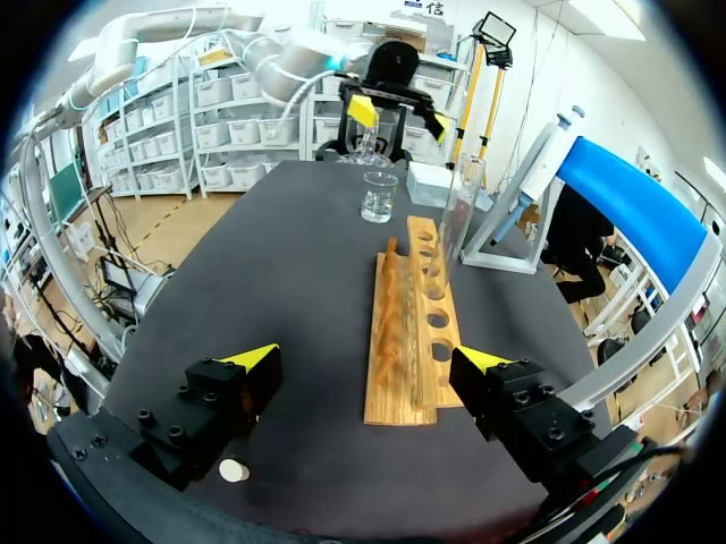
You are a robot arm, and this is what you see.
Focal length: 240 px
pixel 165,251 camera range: 138 cm
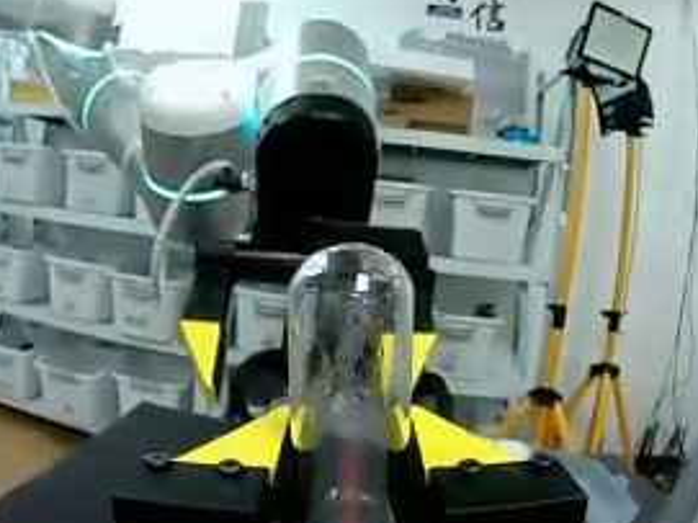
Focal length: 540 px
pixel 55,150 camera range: 191 cm
